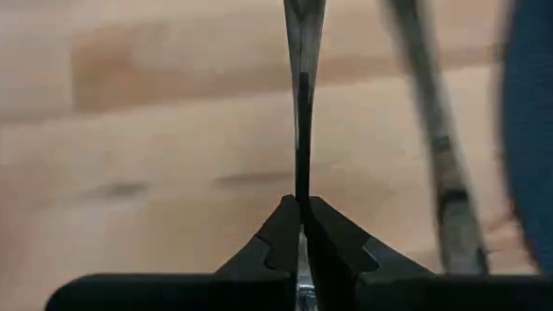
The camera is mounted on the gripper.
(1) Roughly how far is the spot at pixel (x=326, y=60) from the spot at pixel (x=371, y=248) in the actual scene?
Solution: Just about 109 millimeters.
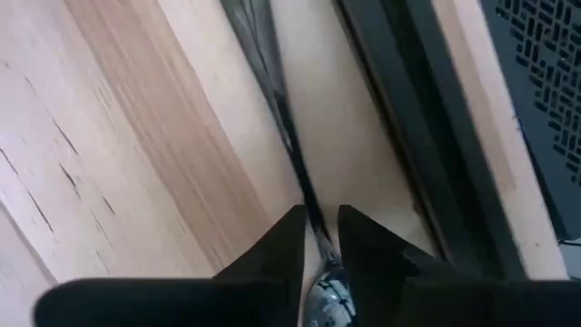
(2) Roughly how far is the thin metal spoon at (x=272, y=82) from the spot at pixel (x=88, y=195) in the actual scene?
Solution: Just about 81 millimeters.
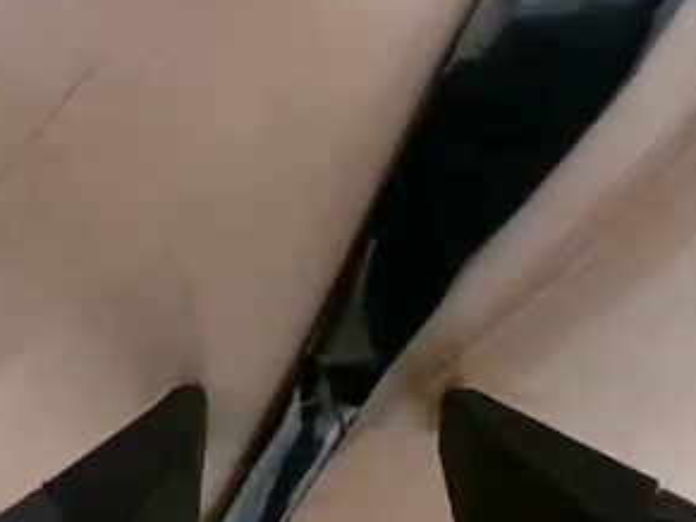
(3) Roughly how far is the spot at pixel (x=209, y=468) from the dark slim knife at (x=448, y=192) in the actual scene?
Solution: Just about 51 millimeters.
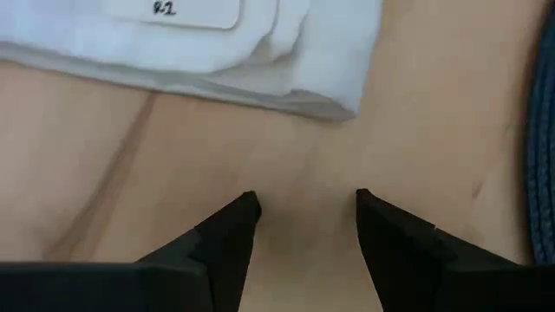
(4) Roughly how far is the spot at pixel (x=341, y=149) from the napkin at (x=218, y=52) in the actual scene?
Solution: Just about 55 millimeters.
